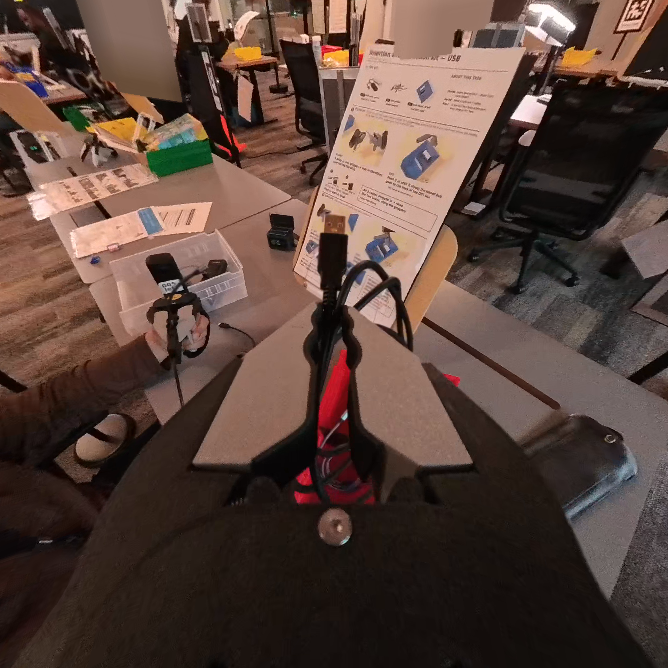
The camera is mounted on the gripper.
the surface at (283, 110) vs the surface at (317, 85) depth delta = 2.5 m
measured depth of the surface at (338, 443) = 0.5 m
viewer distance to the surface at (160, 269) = 0.5 m
